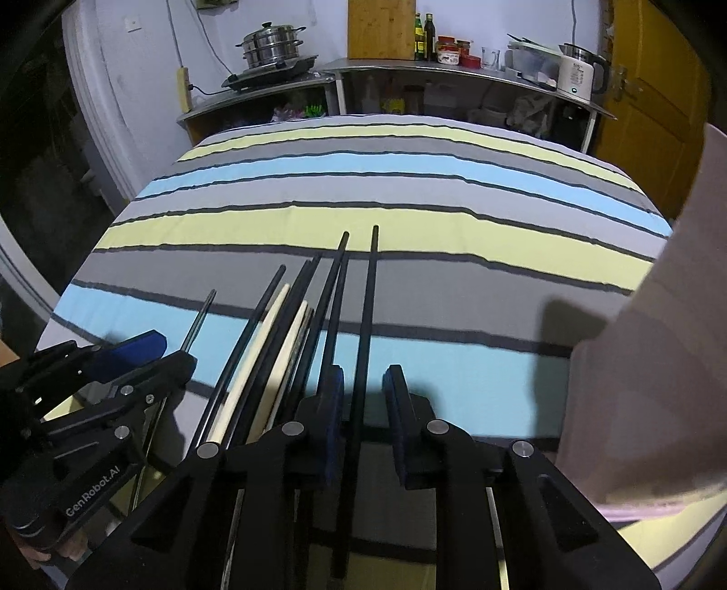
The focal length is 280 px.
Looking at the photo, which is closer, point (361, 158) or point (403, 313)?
point (403, 313)

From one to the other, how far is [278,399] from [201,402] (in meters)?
0.046

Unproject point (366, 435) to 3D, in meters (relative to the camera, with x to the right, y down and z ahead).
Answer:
(0.002, 0.056, 0.111)

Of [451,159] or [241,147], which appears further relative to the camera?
[241,147]

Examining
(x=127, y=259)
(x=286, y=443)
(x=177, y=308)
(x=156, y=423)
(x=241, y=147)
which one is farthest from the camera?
(x=241, y=147)

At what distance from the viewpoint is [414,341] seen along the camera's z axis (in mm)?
135

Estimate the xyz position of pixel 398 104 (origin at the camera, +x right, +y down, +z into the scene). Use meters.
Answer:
(0.174, -0.932, 1.049)

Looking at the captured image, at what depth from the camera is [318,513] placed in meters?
0.092

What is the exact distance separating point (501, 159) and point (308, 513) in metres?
0.338

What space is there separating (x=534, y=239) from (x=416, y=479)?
0.588 feet

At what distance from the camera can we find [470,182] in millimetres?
215

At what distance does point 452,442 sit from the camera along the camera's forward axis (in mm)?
70

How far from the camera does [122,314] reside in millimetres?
166

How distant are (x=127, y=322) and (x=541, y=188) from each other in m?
0.381

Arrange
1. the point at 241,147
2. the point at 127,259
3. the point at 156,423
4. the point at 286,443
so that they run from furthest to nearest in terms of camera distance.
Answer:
the point at 241,147 > the point at 127,259 > the point at 156,423 > the point at 286,443

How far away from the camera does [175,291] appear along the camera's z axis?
17.2 cm

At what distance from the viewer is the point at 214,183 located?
0.264 metres

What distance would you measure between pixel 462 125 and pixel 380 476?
1.322 ft

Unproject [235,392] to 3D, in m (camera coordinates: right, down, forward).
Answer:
(-0.064, 0.045, 0.126)

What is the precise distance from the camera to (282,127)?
0.357m

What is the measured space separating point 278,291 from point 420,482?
0.130 metres

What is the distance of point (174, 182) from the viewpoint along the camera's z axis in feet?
0.959
